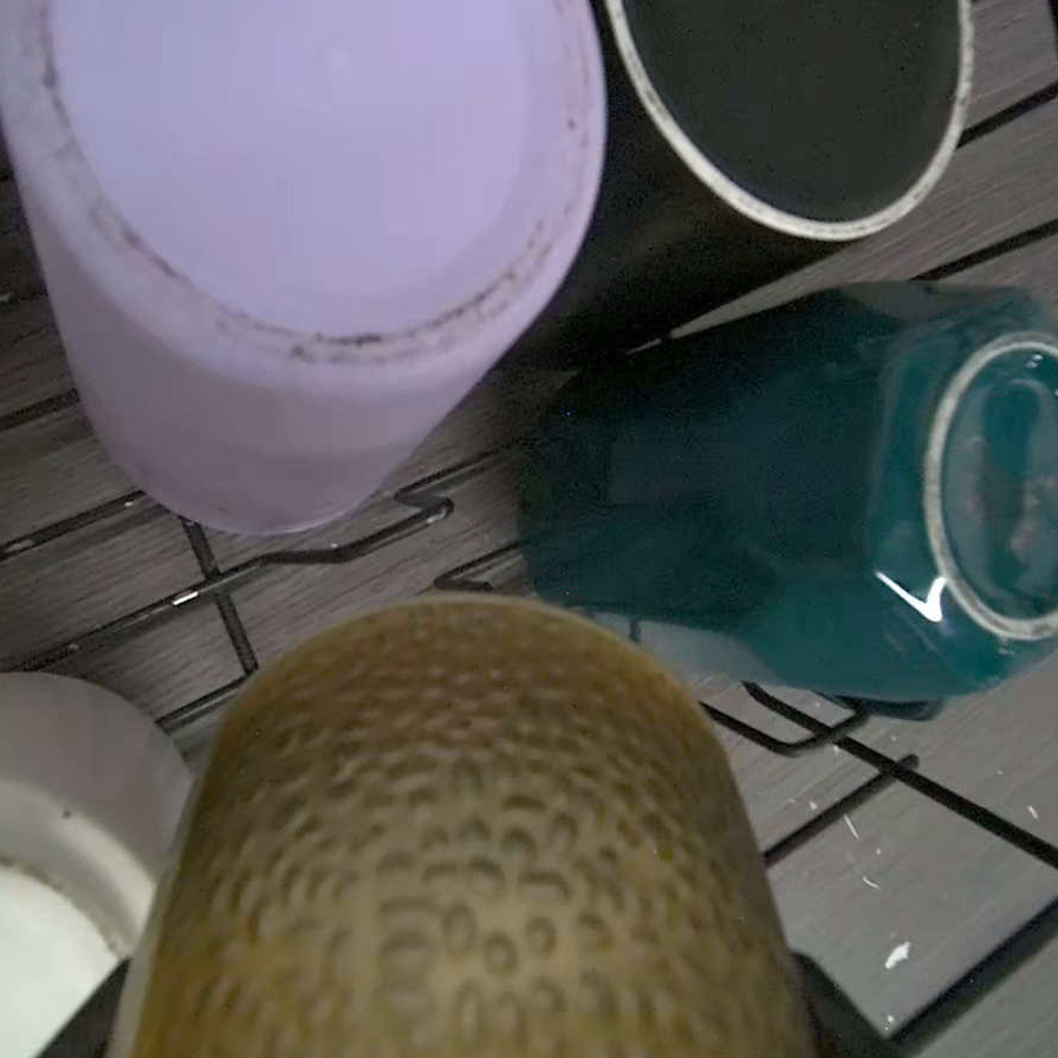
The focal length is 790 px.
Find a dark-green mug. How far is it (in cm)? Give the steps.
Location: (824, 494)
Edge pixels: (761, 313), (891, 711)
Apparent size = √((891 - 761)² + (711 - 313)²) = 419 px
Physical size ≈ 7.2 cm
Depth = focal length · physical size / apparent size = 790 · 7.2 / 419 = 13.6 cm
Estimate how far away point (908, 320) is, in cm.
12.9
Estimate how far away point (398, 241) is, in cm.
7.5
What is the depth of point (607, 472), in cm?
18.3
